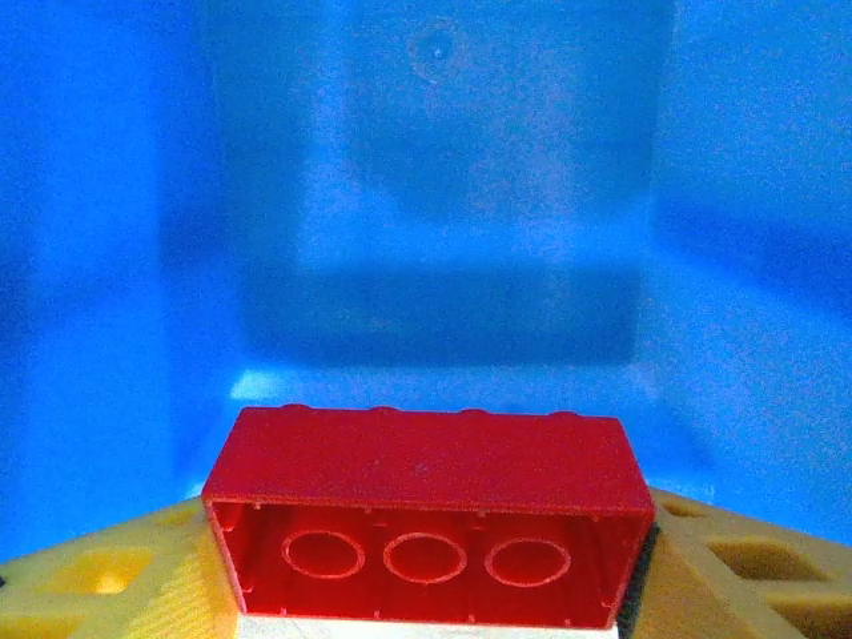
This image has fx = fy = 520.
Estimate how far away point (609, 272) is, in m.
0.160
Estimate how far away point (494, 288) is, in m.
0.163
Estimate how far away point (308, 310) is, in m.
0.165
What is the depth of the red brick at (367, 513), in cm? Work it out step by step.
Actual size ≈ 6.3 cm
Endpoints: (206, 508), (652, 523)
Size in the image = √((652 − 206)² + (523 − 508)²) = 446 px
Depth = focal length × actual size / size in the image = 520 × 6.3 / 446 = 7.3 cm
